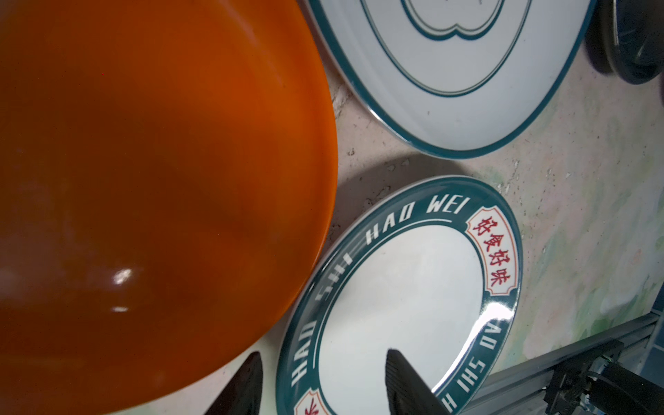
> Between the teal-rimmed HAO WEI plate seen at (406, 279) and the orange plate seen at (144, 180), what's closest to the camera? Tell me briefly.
The orange plate, by the look of it.
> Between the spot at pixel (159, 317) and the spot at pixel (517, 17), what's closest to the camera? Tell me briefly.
The spot at pixel (159, 317), by the look of it.
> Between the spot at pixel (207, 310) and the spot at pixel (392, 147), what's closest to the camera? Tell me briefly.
The spot at pixel (207, 310), by the look of it.
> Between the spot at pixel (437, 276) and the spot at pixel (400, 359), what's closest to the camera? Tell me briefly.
The spot at pixel (400, 359), by the look of it.
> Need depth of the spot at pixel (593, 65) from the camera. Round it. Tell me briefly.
Somewhere near 17 cm.
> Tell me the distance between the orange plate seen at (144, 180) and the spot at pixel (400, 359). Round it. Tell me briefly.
Looks like 11 cm.
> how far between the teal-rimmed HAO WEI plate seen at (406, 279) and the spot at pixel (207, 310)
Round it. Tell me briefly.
Roughly 10 cm in a straight line.
